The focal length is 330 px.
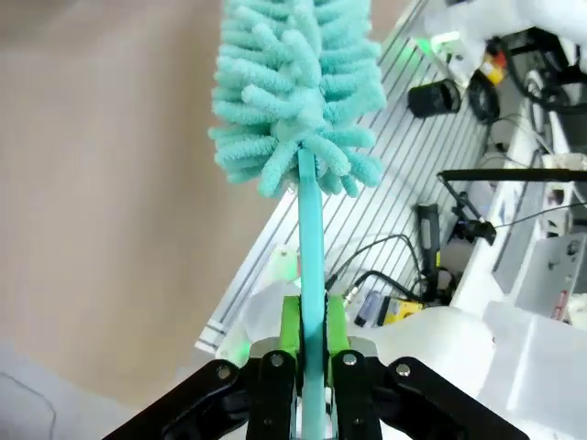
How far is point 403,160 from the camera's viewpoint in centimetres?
72.4

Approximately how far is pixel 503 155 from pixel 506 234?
222 mm

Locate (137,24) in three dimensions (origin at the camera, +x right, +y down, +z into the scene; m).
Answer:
(-0.194, -0.248, 0.327)

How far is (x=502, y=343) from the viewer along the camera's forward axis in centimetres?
54.6

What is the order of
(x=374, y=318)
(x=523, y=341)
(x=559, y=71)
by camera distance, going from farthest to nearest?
(x=559, y=71)
(x=374, y=318)
(x=523, y=341)

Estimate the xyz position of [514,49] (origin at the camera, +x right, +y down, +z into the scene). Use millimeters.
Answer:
(1711, -1363, 1928)

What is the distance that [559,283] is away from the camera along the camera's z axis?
0.715 m

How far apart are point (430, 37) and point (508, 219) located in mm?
527

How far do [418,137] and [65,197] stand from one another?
72.4cm

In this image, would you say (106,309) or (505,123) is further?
(505,123)

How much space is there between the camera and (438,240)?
0.747 m

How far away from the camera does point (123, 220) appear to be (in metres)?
0.355

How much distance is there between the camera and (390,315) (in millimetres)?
709

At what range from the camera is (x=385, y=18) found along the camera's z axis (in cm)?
49.3

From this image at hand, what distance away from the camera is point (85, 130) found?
1.053 ft

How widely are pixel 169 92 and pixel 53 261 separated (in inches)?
9.68

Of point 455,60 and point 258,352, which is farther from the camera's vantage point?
point 455,60

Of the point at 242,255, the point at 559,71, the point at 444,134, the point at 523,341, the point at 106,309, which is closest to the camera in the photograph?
the point at 106,309

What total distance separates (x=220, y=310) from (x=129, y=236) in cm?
25.9

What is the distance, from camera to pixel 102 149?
334 mm

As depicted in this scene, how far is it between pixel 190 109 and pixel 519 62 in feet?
9.391

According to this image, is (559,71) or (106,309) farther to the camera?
(559,71)

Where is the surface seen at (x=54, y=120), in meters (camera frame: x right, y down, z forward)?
(-0.276, -0.121, 0.300)
